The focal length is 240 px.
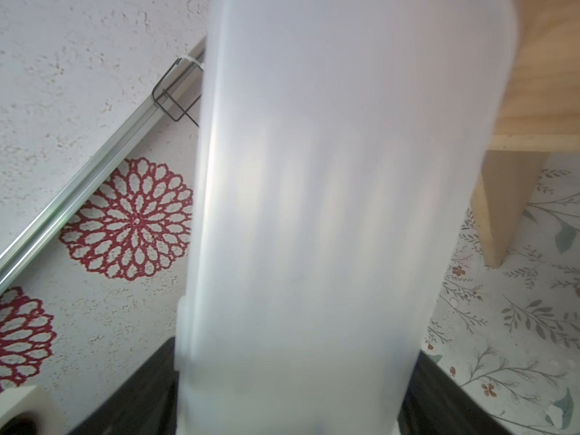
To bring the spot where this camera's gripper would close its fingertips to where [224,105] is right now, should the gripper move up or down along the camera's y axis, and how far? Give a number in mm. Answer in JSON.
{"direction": "up", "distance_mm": 73}

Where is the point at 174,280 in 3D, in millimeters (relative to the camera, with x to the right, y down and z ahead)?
(-235, 119, 493)

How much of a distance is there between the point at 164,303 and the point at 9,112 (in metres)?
0.359

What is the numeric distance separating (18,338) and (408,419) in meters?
0.558

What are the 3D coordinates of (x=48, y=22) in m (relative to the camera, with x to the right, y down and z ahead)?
(-0.315, -0.236, 0.307)

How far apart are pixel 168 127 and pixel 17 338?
387mm

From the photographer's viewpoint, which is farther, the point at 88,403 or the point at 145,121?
the point at 88,403

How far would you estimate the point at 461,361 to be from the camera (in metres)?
0.287

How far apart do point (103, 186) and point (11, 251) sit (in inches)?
5.31

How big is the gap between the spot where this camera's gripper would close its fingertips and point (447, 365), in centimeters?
29.4

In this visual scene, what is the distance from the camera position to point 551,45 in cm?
18.7

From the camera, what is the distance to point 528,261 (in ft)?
0.984

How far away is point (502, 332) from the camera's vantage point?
0.281 m

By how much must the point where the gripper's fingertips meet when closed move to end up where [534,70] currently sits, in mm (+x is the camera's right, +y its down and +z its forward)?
(185, -153, 88)

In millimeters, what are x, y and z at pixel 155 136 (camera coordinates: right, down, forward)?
(-229, -128, 407)

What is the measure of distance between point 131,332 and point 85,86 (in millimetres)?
406

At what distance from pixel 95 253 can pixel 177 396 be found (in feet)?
1.430

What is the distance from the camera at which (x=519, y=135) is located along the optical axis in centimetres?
16.7

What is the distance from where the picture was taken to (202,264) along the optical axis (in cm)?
7.1

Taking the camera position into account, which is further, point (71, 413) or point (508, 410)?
point (71, 413)

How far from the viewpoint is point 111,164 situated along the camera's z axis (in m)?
0.361

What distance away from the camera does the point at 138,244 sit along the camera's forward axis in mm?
439

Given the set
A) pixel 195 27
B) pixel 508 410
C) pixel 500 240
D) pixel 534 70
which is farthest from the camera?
pixel 195 27

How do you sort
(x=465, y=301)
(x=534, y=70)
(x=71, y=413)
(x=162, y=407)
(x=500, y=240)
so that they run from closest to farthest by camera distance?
1. (x=162, y=407)
2. (x=534, y=70)
3. (x=500, y=240)
4. (x=465, y=301)
5. (x=71, y=413)

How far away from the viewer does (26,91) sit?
313mm

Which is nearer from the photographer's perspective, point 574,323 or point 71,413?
point 574,323

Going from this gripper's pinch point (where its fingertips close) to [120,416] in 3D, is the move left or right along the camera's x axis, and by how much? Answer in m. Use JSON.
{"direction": "left", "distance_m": 0.043}
